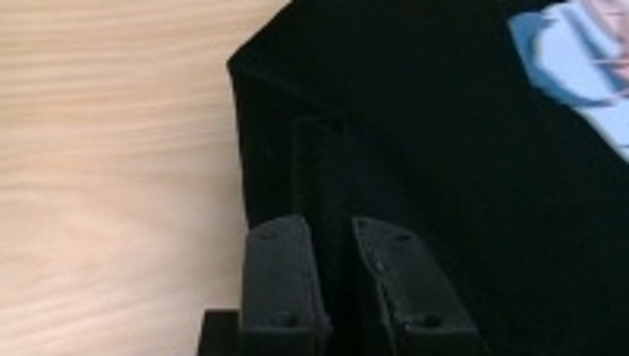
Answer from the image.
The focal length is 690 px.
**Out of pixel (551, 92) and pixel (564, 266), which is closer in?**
Pixel (564, 266)

